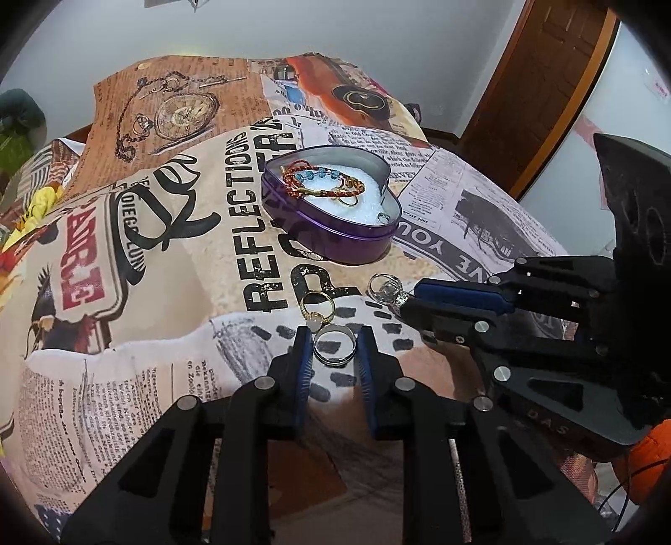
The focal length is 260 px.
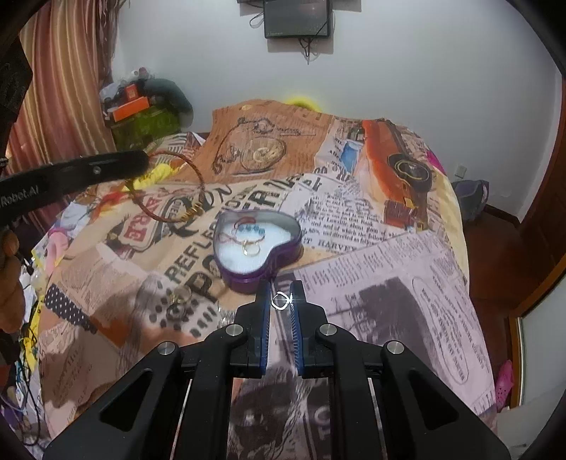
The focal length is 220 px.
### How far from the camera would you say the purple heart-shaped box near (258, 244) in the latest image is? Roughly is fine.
10in.

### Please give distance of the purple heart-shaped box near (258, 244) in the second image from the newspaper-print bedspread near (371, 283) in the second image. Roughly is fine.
5in.

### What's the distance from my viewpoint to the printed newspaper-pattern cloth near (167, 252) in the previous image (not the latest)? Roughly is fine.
6in.

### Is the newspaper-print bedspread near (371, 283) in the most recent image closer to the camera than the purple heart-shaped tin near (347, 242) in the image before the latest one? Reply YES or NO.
NO.

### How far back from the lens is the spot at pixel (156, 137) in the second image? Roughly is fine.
54in.

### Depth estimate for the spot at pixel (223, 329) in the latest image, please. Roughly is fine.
3in.

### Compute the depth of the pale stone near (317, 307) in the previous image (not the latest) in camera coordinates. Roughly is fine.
5in.

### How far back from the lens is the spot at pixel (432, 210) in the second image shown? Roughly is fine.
18in.

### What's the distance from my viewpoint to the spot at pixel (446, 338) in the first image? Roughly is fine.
5in.

